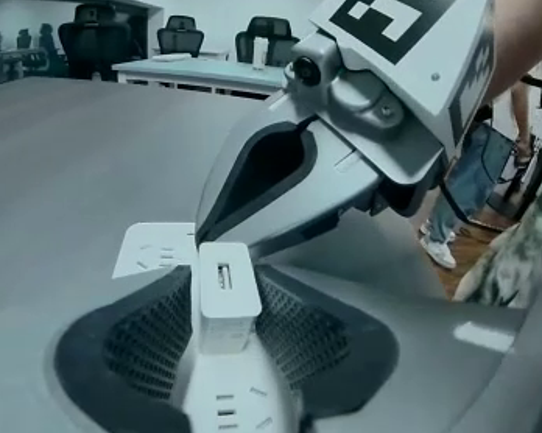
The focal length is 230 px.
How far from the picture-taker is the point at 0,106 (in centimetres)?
26.9

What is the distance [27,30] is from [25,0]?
233 mm

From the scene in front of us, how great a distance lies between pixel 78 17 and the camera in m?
0.78

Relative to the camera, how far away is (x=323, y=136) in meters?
0.13

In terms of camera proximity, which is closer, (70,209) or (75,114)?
(70,209)

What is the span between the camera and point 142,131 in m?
0.31

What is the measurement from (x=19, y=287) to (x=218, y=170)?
158 mm

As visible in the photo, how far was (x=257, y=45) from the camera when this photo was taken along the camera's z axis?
1.08 meters

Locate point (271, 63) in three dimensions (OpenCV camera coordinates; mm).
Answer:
(48, -1081, 1460)

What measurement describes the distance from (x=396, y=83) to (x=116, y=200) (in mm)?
231

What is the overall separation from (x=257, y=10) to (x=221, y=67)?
2.72 m

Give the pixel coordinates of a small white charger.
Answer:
[229,282]

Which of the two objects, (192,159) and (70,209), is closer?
(70,209)

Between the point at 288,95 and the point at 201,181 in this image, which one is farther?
the point at 201,181

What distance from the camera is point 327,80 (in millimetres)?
119

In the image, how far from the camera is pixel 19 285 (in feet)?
0.34

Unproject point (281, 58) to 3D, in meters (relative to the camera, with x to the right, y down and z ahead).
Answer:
(0.118, -1.108, 1.446)

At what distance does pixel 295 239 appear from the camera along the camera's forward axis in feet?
0.45
